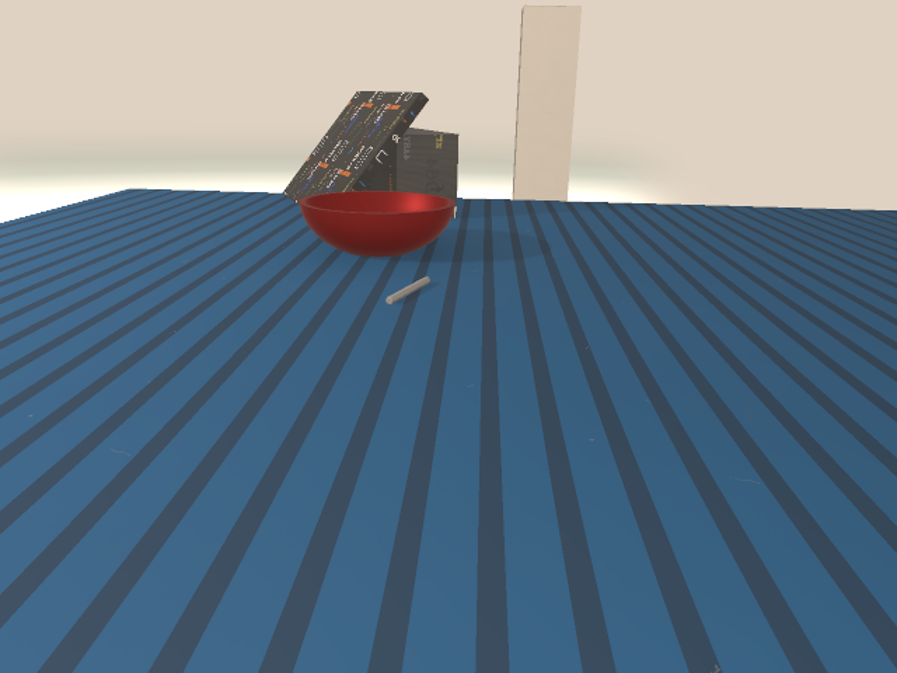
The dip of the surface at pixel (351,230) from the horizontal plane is 63°.
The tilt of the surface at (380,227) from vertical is 21°.
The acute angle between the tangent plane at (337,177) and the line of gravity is 39°.
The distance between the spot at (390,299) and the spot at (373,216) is 7.2 centimeters.
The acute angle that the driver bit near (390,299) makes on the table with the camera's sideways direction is 68°.
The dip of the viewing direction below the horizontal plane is 19°.
